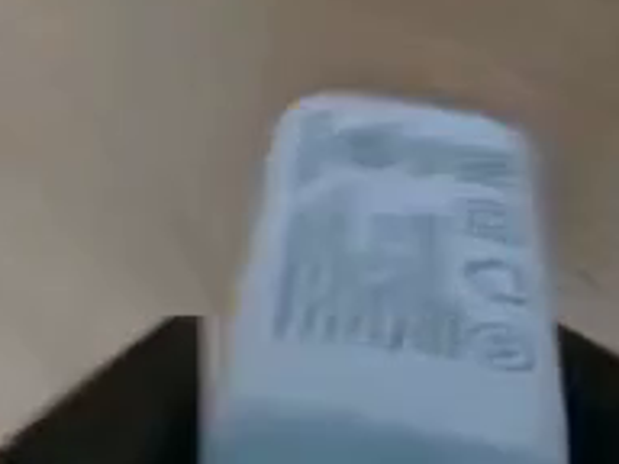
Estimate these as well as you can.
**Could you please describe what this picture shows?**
A blurry close-up shows a pale, rounded-corner block with grey printed text and symbols on its face, between dark shapes at the lower edges and against a plain tan-brown background.

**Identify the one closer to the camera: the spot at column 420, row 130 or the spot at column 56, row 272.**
The nearer one is the spot at column 420, row 130.

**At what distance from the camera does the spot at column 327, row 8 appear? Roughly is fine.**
11cm from the camera.

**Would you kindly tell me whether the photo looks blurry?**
Yes, the photo looks quite blurry.

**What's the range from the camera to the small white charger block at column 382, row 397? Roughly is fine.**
About 8cm from the camera.

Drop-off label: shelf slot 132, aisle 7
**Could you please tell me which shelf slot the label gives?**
Shelf slot 132

